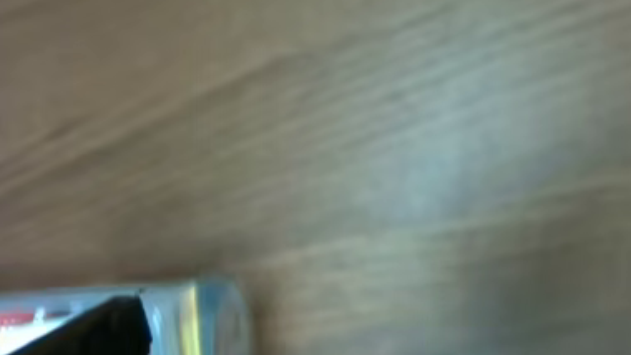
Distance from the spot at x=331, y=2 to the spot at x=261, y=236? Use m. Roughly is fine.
Going straight from the spot at x=261, y=236 to the spot at x=331, y=2 covers 0.15 m.
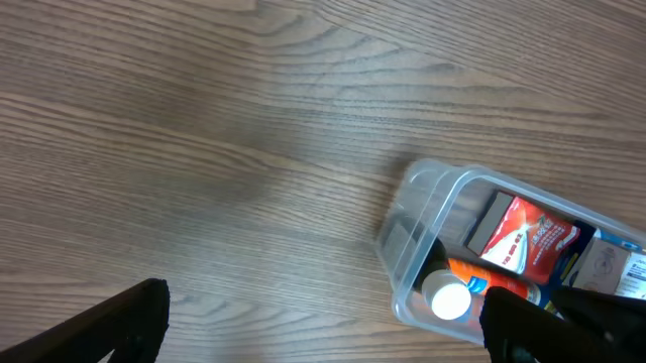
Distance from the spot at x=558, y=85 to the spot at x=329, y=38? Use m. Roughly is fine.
Going straight from the spot at x=329, y=38 to the spot at x=558, y=85 covers 0.24 m.
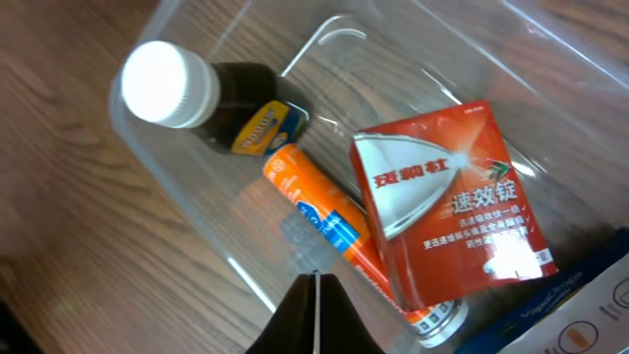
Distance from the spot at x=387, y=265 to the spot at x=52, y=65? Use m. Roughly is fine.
Going straight from the spot at x=52, y=65 to the spot at x=387, y=265 covers 0.34 m.
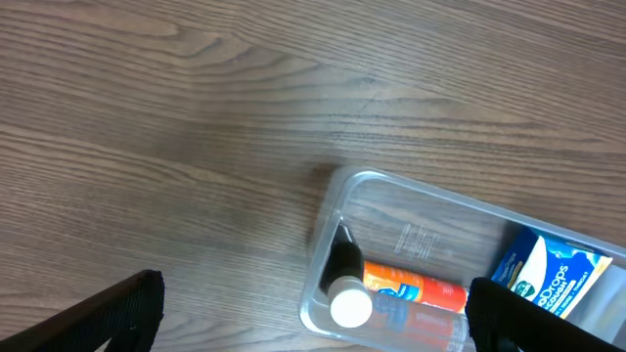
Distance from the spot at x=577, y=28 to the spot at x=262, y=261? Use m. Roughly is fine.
Going straight from the spot at x=262, y=261 to the spot at x=577, y=28 covers 0.40 m.
